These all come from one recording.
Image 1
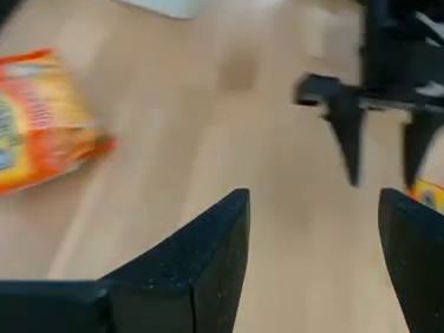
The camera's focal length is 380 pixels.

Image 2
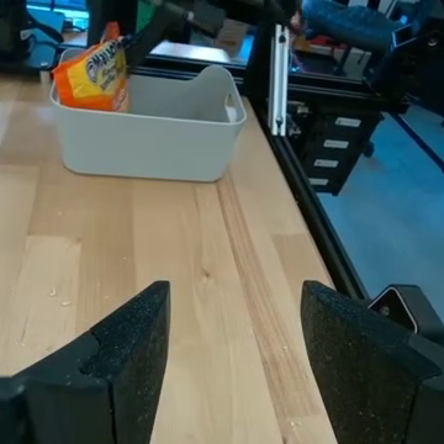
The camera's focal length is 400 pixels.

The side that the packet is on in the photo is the left.
